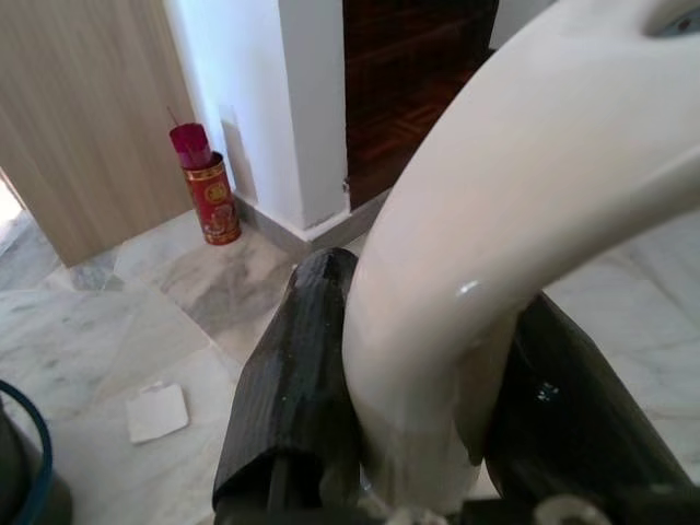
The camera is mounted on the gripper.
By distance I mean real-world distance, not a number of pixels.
**For the log: distance between the point at [62, 229] and the point at [53, 101]?**
Best guess: 292 mm.

**what depth is the point at [15, 213] at**
Maybe 1257 mm.

**Kindly provide the distance between the point at [67, 281] and the point at [15, 213].**
I'd say 400 mm.

**Find the depth of the point at [62, 229].**
1029 mm, roughly.

**Given the point at [90, 428] and the point at [221, 211], return the one closer to the camera.**
the point at [90, 428]

**need distance the point at [90, 428] to the point at [48, 187]**
That's roughly 534 mm.

